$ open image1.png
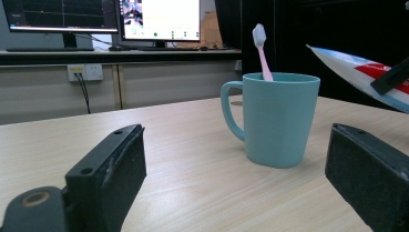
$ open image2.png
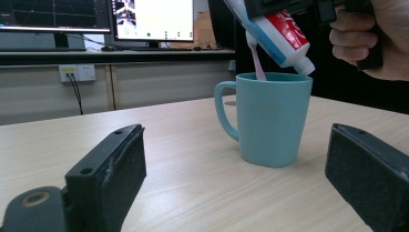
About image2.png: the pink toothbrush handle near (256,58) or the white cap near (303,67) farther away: The pink toothbrush handle.
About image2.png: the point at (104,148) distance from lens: 8 cm.
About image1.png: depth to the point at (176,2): 177 cm.
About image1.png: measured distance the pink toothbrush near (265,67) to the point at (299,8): 137 cm.
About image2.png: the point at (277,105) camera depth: 25 cm.
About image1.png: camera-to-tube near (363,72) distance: 34 cm.
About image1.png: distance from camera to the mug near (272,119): 26 cm.
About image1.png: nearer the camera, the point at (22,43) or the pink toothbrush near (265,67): The pink toothbrush near (265,67).
